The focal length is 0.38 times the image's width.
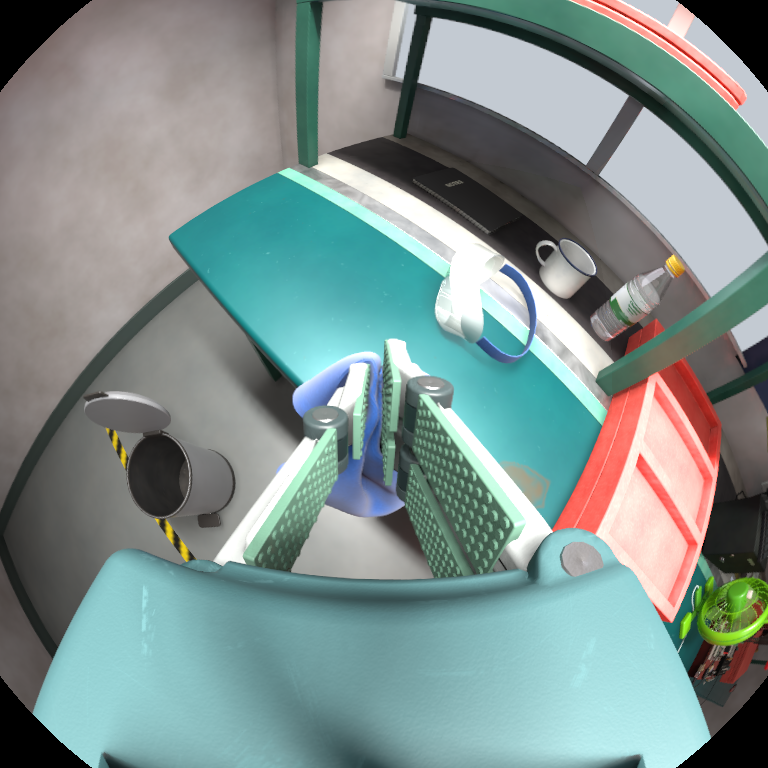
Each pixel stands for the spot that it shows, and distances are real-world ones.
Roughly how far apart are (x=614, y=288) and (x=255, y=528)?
2.535ft

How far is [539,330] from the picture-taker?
1.365 ft

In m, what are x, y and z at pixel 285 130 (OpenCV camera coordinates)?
(-0.439, -1.129, 0.894)

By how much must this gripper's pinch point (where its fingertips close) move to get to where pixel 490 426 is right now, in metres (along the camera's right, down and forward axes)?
(0.140, 0.046, 0.173)

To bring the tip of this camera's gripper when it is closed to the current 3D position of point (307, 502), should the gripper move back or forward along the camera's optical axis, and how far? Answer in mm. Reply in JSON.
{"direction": "back", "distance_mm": 87}

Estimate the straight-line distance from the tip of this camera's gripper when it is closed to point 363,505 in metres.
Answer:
0.093

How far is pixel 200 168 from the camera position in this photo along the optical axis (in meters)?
0.788

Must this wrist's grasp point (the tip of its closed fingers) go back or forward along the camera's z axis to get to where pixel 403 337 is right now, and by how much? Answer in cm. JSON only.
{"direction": "forward", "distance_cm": 20.1}

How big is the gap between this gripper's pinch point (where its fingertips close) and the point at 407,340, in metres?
0.213

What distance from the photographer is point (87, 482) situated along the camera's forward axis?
2.609 ft

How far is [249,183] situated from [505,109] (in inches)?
45.56

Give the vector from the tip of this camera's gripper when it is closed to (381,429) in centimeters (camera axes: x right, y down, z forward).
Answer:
(0.4, 2.1, 0.5)

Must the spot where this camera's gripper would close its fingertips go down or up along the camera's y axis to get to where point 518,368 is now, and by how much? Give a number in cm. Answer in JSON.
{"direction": "up", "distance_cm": 2.9}

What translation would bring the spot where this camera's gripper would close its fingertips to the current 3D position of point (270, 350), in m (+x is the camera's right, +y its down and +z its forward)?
(-0.138, -0.050, 0.171)

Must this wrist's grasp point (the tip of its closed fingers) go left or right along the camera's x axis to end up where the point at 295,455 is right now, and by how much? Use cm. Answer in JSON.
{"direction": "left", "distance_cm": 2.9}

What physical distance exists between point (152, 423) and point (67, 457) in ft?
3.439

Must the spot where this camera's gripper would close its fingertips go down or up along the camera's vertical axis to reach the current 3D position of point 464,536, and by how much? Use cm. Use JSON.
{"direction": "down", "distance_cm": 3.6}

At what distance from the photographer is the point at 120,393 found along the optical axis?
1.485ft

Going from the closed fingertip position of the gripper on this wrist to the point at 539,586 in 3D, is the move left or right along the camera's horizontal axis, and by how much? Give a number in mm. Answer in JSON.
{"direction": "right", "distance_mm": 32}

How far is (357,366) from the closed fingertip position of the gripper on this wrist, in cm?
2.2
